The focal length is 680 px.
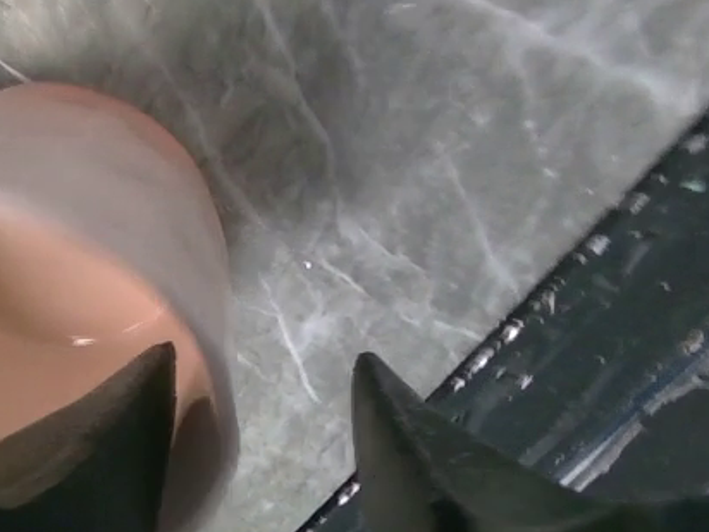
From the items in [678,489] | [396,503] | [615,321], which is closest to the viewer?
[396,503]

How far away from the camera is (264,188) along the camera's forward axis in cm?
18.8

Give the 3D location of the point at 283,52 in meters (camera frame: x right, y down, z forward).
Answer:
(-0.018, -0.055, 0.173)

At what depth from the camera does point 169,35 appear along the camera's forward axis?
0.166m

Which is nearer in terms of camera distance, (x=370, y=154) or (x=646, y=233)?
(x=370, y=154)

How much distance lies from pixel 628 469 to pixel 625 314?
2.66 inches

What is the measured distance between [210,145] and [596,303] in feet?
0.432

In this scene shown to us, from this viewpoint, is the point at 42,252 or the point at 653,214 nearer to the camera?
the point at 42,252

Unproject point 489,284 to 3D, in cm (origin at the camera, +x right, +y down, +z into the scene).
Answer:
(4.2, 0.6, 21.5)

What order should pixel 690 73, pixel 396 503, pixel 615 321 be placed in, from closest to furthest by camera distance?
pixel 396 503
pixel 690 73
pixel 615 321

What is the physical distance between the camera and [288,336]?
211 millimetres

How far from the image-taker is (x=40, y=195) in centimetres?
9.6

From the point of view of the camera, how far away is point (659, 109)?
199 millimetres

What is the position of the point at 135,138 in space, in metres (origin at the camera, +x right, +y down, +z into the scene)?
(-0.047, -0.027, 0.141)

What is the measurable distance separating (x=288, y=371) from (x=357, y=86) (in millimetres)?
92

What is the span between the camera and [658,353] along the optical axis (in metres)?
0.236

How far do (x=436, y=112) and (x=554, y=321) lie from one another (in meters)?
0.082

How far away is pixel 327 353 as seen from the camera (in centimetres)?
21.7

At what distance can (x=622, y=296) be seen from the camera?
224 millimetres

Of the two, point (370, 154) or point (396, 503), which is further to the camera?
point (370, 154)

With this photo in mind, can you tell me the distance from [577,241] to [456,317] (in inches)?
1.70

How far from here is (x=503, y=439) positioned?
243 mm

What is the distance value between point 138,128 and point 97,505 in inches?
3.61
